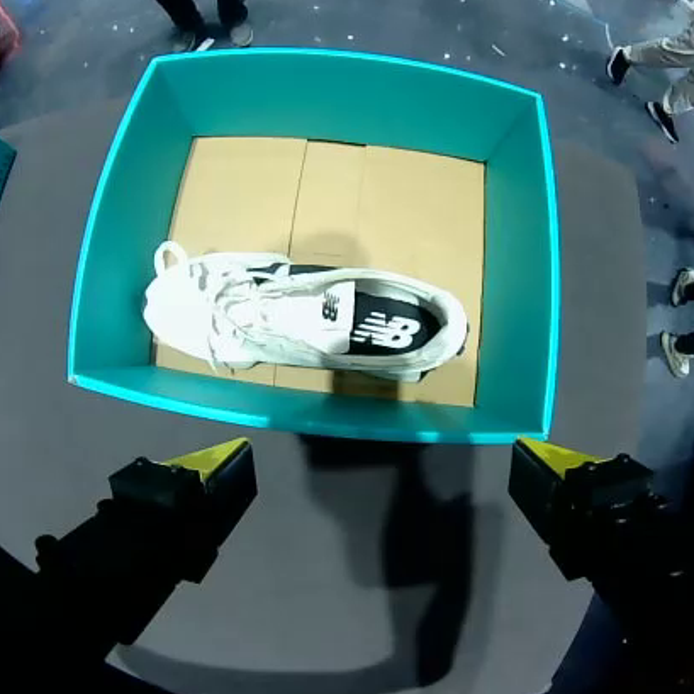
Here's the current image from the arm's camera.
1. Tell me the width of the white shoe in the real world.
0.075 m.
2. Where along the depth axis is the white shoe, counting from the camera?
0.258 m.
